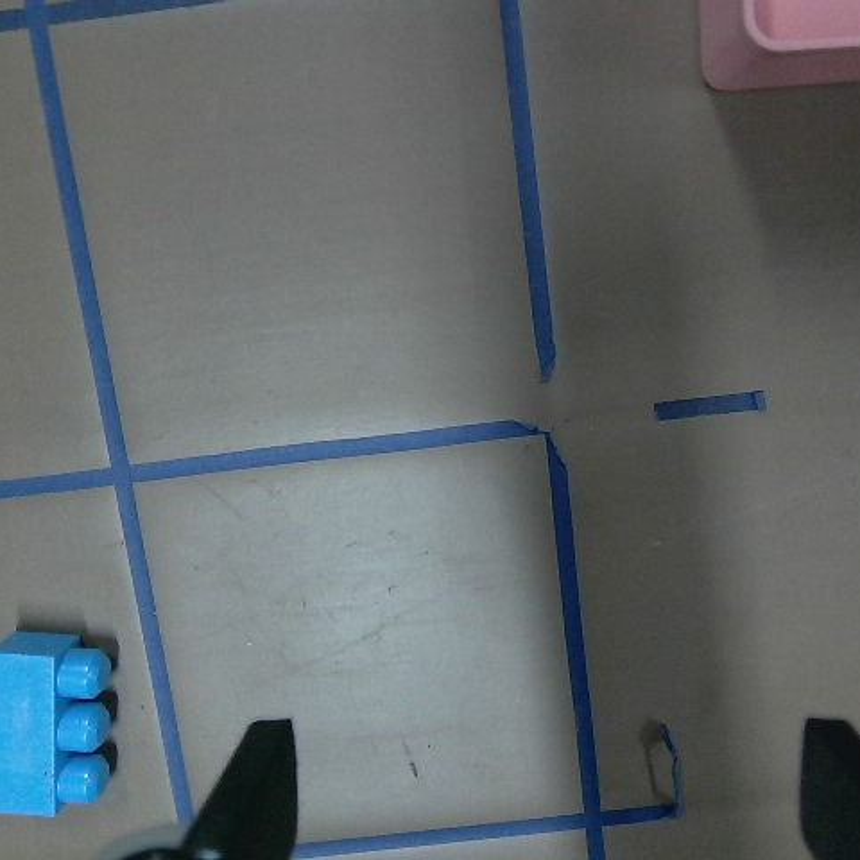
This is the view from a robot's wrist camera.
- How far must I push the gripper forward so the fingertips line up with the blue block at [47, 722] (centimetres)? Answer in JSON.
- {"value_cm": 27}
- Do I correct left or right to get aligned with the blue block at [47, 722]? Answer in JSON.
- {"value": "left"}
